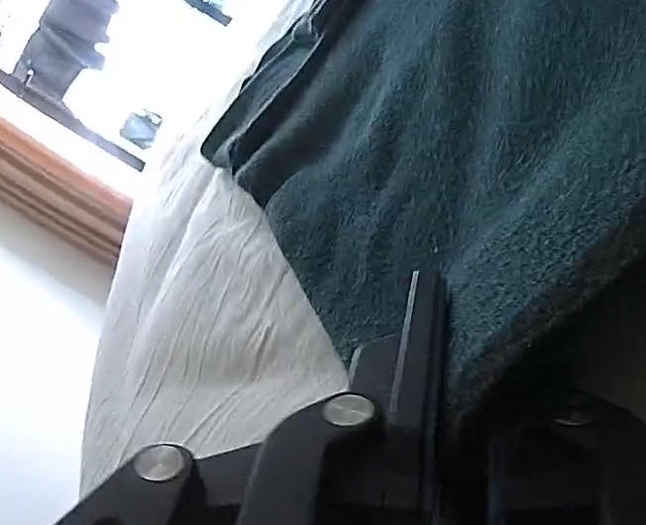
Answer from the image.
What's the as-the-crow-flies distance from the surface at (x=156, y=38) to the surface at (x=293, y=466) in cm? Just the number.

299.7

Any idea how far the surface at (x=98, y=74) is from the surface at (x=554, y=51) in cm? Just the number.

297.4

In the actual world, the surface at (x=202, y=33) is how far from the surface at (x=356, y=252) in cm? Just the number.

278.0

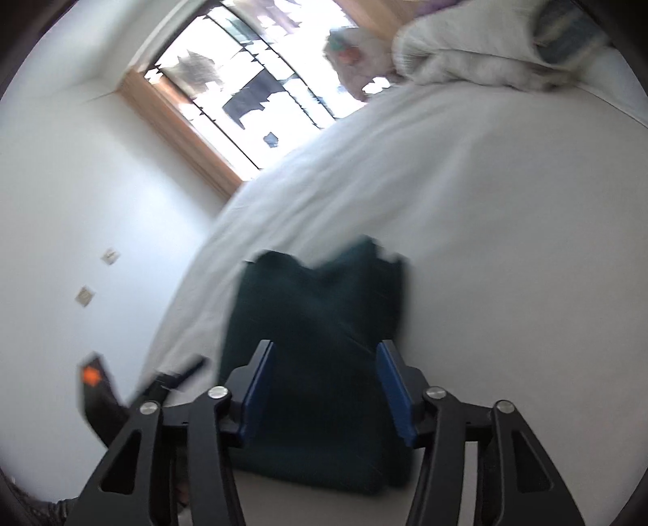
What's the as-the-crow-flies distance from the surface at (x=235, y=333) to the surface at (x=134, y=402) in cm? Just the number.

13.0

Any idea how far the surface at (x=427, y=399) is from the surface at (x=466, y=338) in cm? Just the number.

12.3

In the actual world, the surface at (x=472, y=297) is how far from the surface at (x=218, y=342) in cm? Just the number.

38.5

